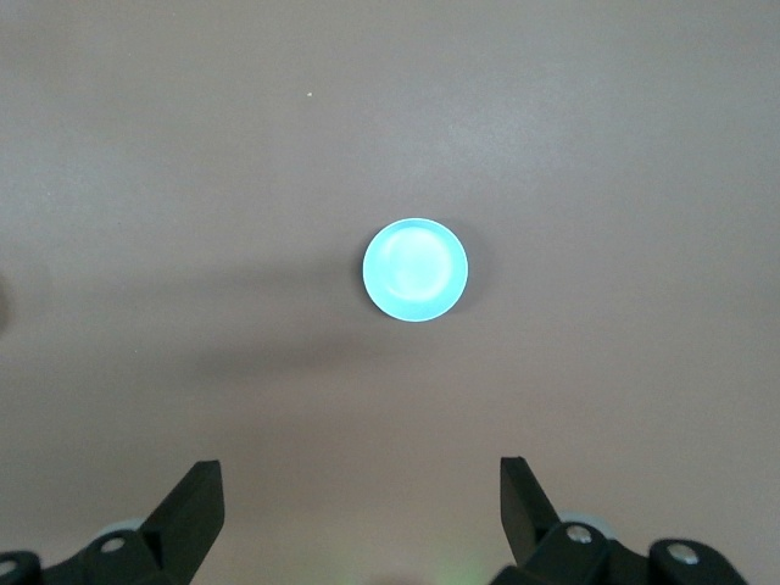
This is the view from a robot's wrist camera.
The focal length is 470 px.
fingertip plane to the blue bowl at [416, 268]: 16.8 in
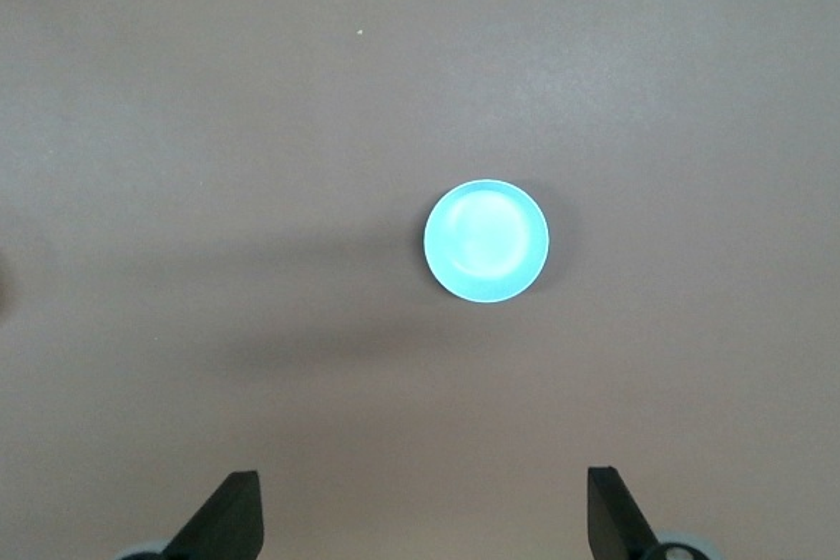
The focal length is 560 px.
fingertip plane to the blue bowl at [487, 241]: 16.5 in
